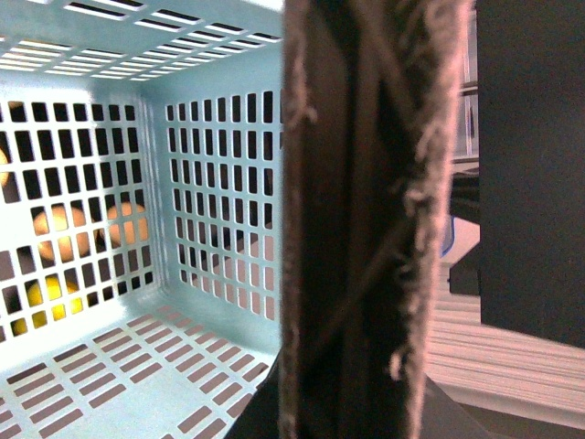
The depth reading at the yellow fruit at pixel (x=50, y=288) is 284 mm.
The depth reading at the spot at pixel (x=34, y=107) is 257 mm.
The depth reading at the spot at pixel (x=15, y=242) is 258 mm.
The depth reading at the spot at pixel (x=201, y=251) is 339 mm.
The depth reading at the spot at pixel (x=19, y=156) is 253 mm.
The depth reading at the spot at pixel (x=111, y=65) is 242 mm.
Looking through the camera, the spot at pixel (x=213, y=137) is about 294 mm away.
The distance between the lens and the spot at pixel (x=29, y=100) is 252 mm.
